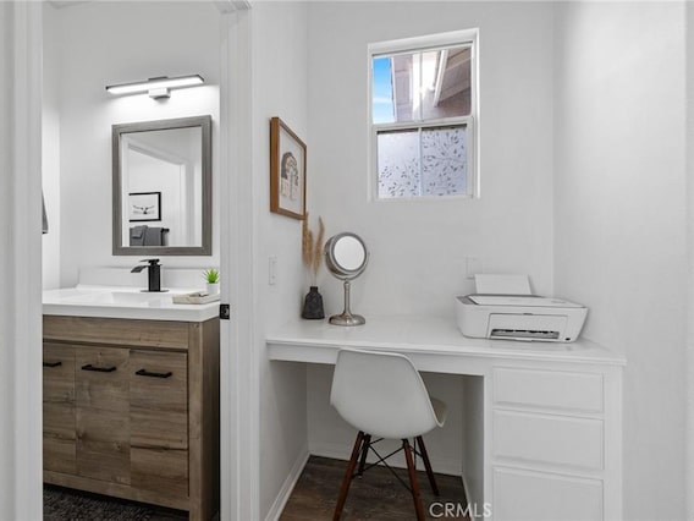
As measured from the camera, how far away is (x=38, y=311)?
0.59 m

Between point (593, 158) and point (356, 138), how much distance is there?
1198mm

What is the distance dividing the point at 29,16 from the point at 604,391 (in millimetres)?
1797

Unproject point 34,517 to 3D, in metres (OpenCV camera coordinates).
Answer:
(-0.51, 0.42, 0.59)

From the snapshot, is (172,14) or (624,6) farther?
(172,14)

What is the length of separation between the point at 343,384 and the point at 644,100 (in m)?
1.40

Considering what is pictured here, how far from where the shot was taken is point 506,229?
6.75 feet

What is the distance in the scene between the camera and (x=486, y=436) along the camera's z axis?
1416mm

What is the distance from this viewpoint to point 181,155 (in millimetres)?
2152

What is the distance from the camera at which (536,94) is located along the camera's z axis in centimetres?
201

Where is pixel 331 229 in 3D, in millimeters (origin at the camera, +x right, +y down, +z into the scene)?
(-96, -190, 2234)

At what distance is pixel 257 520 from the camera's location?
4.71 feet

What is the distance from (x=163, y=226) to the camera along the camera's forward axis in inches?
86.3

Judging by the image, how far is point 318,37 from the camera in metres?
2.24

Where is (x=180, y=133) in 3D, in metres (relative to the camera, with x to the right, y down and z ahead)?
(-0.99, -0.75, 2.16)

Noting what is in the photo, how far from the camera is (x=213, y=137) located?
2131 millimetres

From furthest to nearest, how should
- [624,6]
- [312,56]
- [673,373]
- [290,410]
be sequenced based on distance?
[312,56] → [290,410] → [624,6] → [673,373]

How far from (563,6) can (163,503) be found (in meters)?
2.96

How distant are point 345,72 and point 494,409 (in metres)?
1.95

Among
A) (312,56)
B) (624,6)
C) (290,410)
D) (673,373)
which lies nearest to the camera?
(673,373)

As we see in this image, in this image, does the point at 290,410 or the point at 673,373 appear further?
the point at 290,410

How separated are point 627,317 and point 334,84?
1870mm

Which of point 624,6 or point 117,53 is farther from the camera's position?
point 117,53
